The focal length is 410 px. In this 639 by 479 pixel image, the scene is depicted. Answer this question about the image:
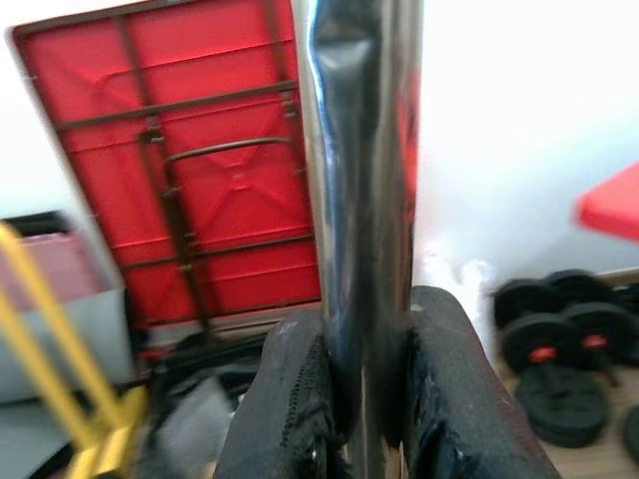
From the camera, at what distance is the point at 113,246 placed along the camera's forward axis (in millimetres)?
1172

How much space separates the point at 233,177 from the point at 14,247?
51.8 centimetres

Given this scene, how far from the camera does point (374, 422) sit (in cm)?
7.9

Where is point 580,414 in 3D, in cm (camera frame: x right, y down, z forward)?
(59.0, 41.4, 91.5)

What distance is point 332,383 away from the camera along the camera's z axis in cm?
7.6

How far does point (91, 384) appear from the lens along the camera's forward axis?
41.47 inches

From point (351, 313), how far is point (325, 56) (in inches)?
1.75

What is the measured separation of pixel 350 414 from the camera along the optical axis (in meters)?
0.079

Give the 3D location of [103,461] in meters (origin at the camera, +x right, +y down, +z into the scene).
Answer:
(-0.562, 0.597, 1.050)

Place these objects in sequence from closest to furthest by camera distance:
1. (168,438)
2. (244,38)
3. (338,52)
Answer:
(338,52) < (168,438) < (244,38)

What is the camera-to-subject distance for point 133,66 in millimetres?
983

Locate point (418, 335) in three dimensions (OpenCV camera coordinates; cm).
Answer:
(1.8, 1.9, 7.4)

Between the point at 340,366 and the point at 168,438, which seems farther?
the point at 168,438

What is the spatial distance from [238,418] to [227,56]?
3.412 feet

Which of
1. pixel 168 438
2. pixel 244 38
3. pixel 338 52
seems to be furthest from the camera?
pixel 244 38

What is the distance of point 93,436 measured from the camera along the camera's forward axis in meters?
1.092

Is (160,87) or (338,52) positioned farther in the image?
(160,87)

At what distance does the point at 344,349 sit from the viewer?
2.82 inches

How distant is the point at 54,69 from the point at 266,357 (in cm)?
117.9

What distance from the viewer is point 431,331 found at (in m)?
0.075

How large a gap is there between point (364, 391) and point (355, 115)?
0.052 m
